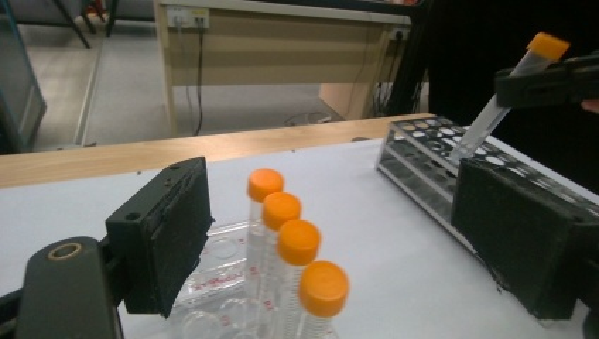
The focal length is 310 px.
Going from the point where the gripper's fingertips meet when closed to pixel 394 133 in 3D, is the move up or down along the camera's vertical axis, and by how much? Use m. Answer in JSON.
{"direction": "up", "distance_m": 0.048}

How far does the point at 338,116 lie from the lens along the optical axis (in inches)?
87.53

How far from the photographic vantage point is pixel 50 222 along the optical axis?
278 mm

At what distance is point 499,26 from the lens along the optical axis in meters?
1.089

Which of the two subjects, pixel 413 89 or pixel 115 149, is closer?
pixel 115 149

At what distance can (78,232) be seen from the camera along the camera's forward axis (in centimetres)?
27.3

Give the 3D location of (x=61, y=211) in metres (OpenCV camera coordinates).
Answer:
(-0.226, 0.040, 0.290)

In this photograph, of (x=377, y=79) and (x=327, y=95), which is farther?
(x=327, y=95)

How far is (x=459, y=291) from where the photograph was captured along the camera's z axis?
27.9 cm

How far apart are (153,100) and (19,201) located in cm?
197.5

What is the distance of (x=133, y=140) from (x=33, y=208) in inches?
59.35

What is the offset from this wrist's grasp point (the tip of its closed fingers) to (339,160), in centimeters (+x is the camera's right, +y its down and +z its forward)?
(4.8, -1.5, 32.4)

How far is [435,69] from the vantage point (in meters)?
1.427

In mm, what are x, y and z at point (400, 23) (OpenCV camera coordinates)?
(552, -797, 1662)

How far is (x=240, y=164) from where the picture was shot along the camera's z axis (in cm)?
39.5

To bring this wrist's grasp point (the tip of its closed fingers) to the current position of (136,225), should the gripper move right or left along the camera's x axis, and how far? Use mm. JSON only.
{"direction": "left", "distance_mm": 43}

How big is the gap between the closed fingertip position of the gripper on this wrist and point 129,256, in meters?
0.067

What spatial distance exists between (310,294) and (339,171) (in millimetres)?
299

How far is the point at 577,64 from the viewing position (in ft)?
0.655

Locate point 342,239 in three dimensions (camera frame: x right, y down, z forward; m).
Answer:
(0.044, 0.071, 0.312)

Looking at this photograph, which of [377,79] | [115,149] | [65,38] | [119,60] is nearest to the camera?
[115,149]

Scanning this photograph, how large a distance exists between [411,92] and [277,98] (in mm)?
1141

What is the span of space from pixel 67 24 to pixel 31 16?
0.222m

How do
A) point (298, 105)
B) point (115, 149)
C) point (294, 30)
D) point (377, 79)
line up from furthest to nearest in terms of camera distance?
point (298, 105)
point (377, 79)
point (294, 30)
point (115, 149)

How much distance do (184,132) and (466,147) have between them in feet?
5.438

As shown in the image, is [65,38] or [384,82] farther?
[65,38]

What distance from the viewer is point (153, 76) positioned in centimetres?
240.4
